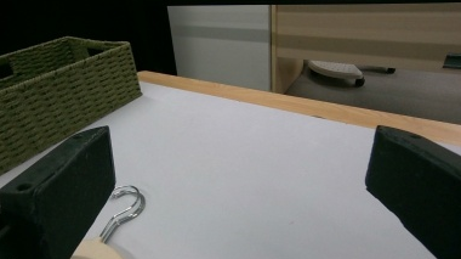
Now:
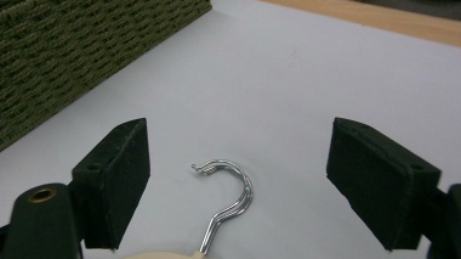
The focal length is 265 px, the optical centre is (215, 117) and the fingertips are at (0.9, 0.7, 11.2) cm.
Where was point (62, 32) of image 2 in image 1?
[23, 110]
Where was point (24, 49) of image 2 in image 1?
out of view
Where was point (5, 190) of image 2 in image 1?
out of view
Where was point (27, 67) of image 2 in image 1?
out of view
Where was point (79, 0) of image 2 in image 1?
[38, 90]
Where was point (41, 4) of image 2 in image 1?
[11, 92]
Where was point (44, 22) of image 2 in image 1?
[10, 103]
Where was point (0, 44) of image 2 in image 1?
out of view
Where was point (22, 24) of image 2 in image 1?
out of view
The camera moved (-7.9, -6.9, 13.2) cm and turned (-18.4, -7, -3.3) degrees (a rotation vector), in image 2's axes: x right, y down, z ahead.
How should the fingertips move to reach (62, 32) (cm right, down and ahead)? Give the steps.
Match in image 1: (23, 110)
Lens distortion: small
Corrected for the turn = (23, 110) rotated by (18.4, 7, 3.3) degrees = (61, 15)
Parallax in y = 15 - 32 = -17 px
Pixels from centre = 15 - 117 = -102 px
Depth = (focal length * move down - pixels from centre * move ahead) / parallax = (265 * (-6.9) - (-102) * 13.2) / (-17) = (-1828.5 - (-1346.4)) / (-17) = -482.1 / (-17) = 28.4 cm
Right of the camera: about -16.6 cm
Down from the camera: about -9.3 cm
Offset = (right, down, depth) - fingertips = (-16.6, -9.3, 28.4) - (0.9, 0.7, 11.2) = (-17.5, -10.0, 17.2) cm
Would the fingertips close on that exact spot? no
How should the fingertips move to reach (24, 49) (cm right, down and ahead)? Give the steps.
Match in image 1: out of view, so can't triangulate
Depth: about 26.7 cm
Right of the camera: about -19.5 cm
Down from the camera: about -7.0 cm
Offset = (right, down, depth) - fingertips = (-19.5, -7.0, 26.7) - (0.9, 0.7, 11.2) = (-20.4, -7.7, 15.5) cm
Would the fingertips close on that exact spot? no
